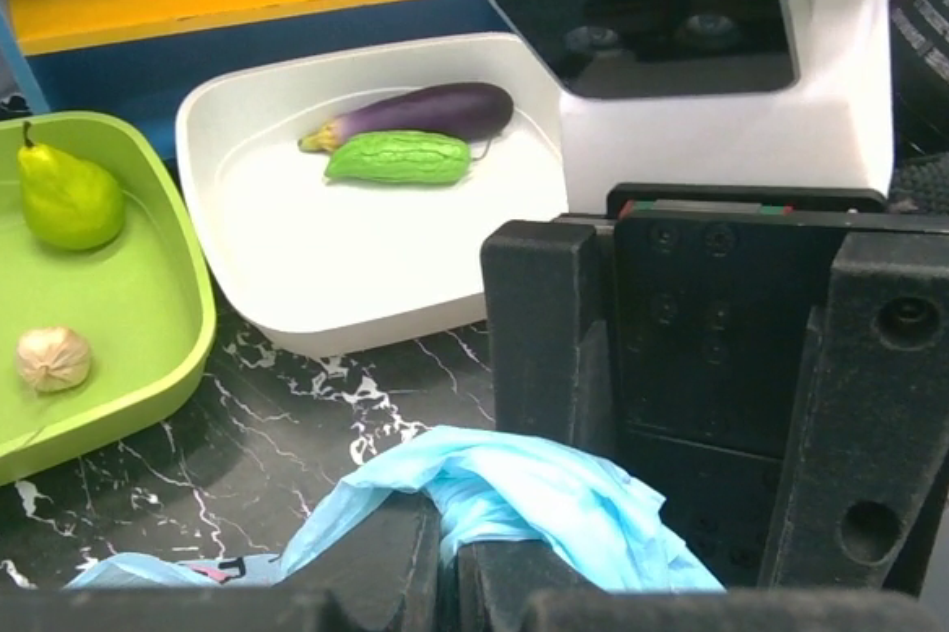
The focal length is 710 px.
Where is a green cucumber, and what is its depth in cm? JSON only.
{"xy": [392, 158], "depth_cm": 62.7}
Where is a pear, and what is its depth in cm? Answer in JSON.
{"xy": [72, 190], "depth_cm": 53.1}
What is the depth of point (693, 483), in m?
0.153
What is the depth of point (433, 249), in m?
0.622
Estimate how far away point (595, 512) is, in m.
0.102
